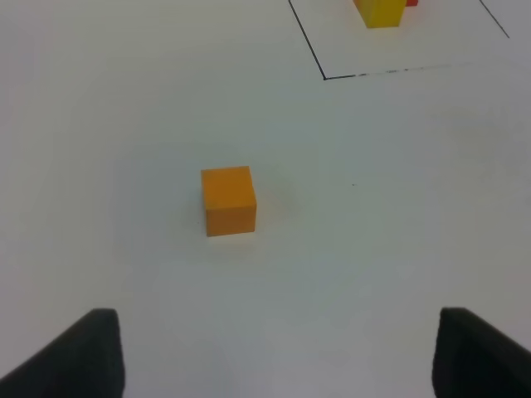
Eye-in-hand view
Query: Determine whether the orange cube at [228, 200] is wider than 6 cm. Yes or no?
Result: no
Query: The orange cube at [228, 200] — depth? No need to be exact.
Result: 38 cm
